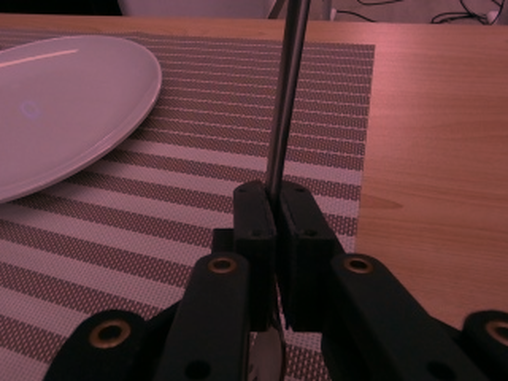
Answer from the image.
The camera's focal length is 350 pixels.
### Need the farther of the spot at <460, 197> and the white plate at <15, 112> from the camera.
The white plate at <15, 112>.

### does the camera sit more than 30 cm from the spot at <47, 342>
Nope.

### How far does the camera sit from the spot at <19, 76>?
29.1 cm.

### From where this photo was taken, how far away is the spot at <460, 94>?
23.9 cm.

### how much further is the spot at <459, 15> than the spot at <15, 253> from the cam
148.6 cm.

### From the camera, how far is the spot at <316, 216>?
8.7 cm.

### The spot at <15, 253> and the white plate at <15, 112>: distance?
14.1 cm.

